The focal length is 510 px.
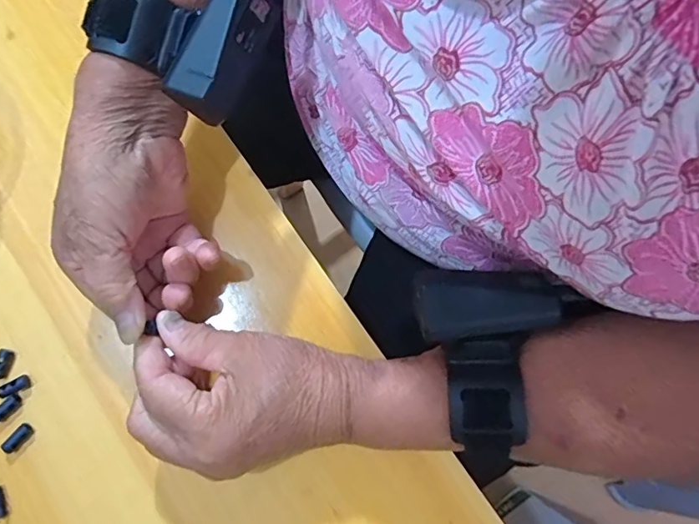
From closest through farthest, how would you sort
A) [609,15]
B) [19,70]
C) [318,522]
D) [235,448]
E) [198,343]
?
[609,15] → [235,448] → [198,343] → [318,522] → [19,70]

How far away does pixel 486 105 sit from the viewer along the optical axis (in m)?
0.204

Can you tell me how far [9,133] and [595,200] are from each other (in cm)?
36.4

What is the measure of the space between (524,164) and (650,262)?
5.8 cm

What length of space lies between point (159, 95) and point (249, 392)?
0.163 m

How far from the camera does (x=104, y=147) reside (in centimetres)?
24.9

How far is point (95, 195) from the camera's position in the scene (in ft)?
0.804

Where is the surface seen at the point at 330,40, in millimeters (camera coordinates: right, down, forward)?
(-10, -116, 265)

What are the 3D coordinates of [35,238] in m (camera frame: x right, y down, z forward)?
(-0.212, -0.016, 0.331)

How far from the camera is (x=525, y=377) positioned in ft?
0.846

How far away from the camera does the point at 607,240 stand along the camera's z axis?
0.640ft

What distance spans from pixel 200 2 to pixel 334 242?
608 mm

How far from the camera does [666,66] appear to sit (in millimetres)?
151

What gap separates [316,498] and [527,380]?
0.481 feet

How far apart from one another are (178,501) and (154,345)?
0.344ft

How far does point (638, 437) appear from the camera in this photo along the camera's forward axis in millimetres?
236

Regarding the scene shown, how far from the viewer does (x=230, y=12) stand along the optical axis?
0.239 metres

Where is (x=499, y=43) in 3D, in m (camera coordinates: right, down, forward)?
(0.055, -0.081, 0.192)

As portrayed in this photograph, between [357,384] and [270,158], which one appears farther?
[270,158]

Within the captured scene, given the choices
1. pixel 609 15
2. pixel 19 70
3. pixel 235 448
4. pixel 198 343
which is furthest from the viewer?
pixel 19 70

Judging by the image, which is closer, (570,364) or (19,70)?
(570,364)

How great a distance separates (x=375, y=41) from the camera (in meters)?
0.221

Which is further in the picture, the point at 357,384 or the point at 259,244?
the point at 259,244
